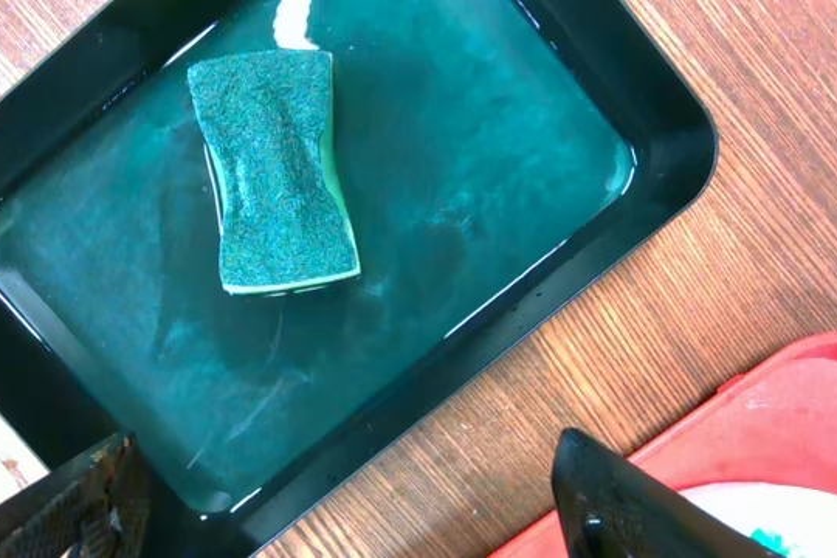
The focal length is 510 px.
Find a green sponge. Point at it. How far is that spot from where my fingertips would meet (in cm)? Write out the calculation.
Where the fingertips would meet: at (346, 458), depth ~ 9.5 cm
Green sponge: at (262, 92), depth ~ 18.9 cm
Ahead = object depth - fingertip depth = 18.9 - 9.5 = 9.4 cm
Right of the fingertips ~ -3.3 cm
Down from the fingertips ~ -10.5 cm
Total distance = sqrt(ahead**2 + right**2 + down**2) = sqrt(9.4**2 + (-3.3)**2 + (-10.5)**2) = 14.5 cm
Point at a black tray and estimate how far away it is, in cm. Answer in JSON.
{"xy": [14, 357], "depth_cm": 21.6}
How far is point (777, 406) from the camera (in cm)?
22.5
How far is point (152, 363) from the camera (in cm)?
22.5
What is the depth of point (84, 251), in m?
0.222
